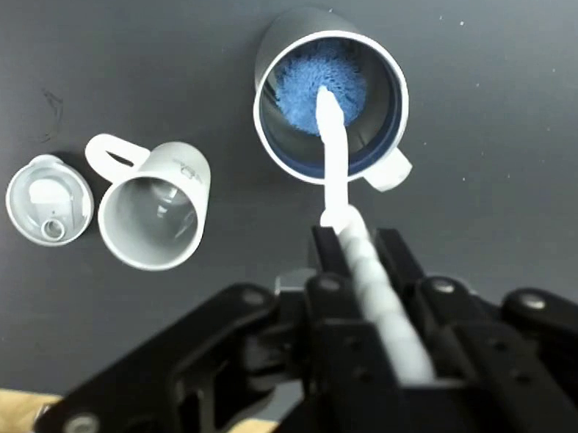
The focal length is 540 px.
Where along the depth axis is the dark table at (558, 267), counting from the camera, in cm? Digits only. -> 60.7
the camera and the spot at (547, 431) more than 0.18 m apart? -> no
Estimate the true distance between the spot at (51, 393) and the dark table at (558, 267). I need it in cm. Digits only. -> 61.2
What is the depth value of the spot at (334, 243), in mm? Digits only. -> 157
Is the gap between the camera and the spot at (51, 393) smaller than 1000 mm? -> yes
